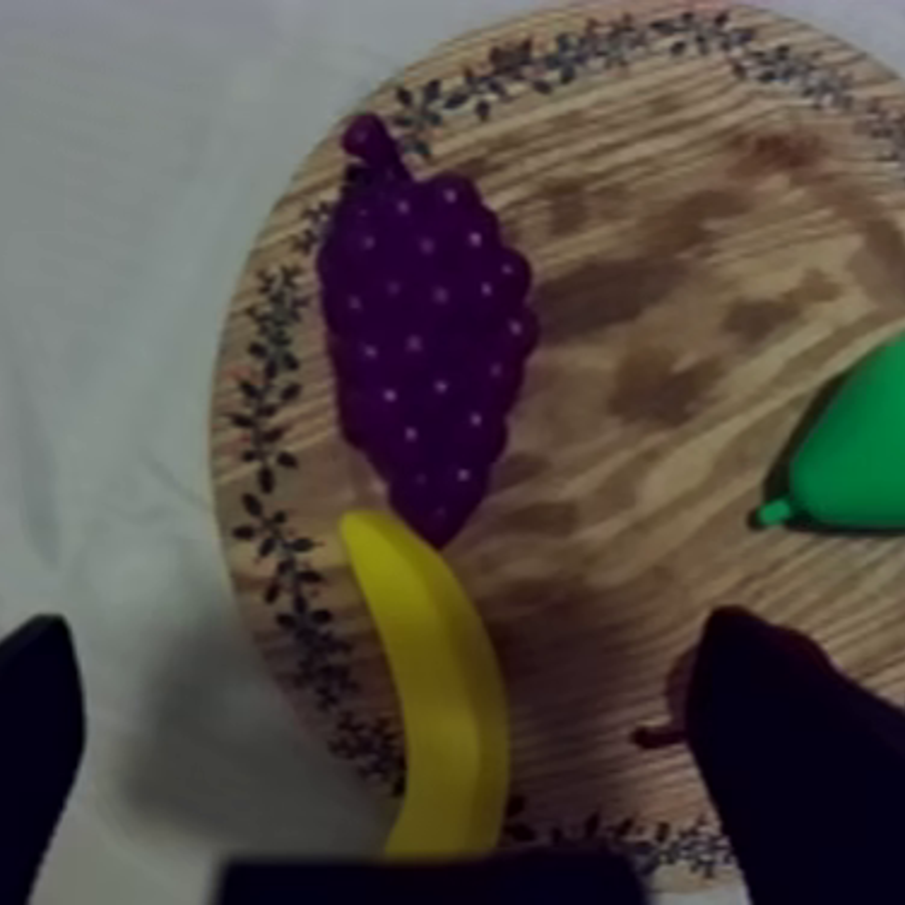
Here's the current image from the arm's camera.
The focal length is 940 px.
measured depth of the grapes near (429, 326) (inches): 11
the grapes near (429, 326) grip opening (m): 0.07
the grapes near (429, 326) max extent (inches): 5
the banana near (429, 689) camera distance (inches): 11
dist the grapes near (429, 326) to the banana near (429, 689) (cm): 11
